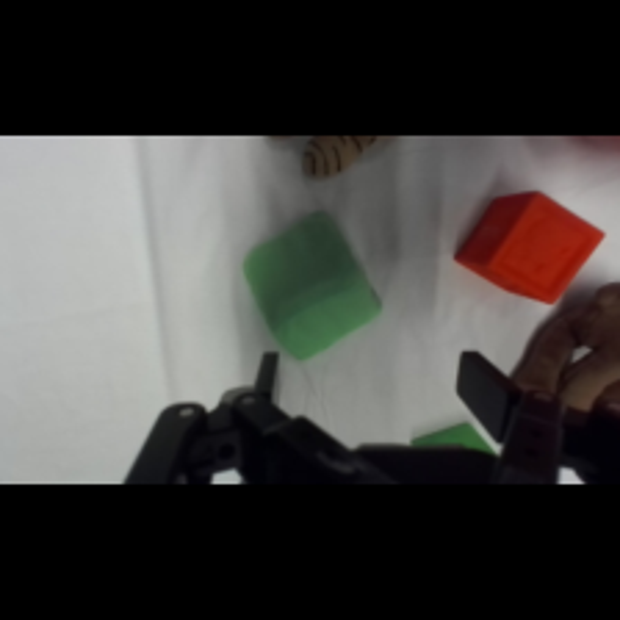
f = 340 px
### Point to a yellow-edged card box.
Can't see any yellow-edged card box.

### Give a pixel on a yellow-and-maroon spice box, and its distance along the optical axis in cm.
No yellow-and-maroon spice box visible.

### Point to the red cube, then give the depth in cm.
[530, 244], 22.2 cm

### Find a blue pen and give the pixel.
Not found.

